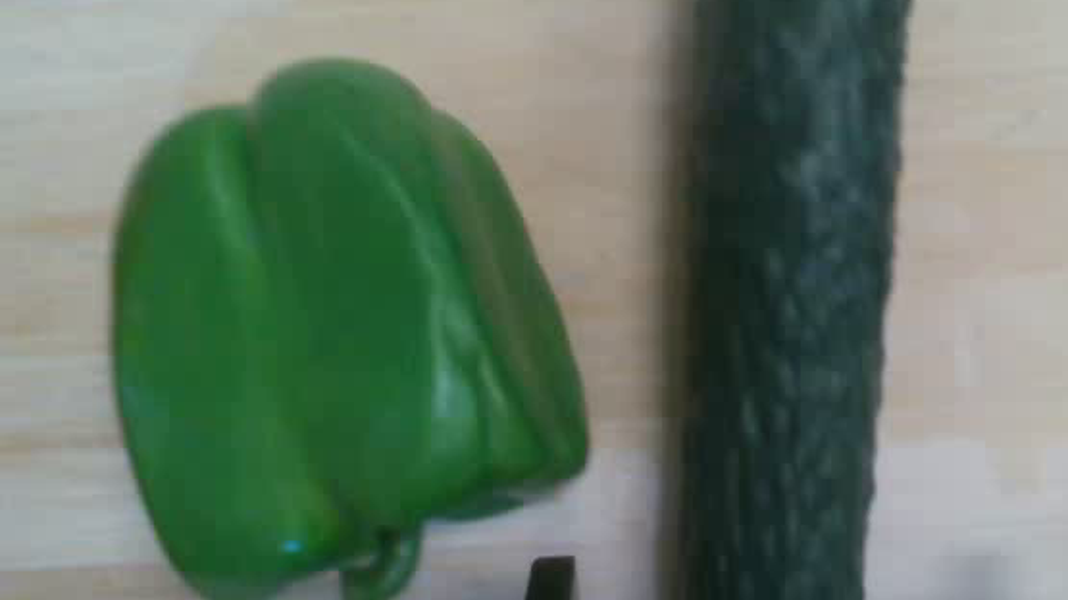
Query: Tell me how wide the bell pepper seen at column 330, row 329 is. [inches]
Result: 3.0 in
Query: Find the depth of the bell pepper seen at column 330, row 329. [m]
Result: 0.189 m
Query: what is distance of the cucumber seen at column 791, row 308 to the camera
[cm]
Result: 19.8 cm
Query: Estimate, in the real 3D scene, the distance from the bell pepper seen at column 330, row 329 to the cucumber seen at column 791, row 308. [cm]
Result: 7.7 cm
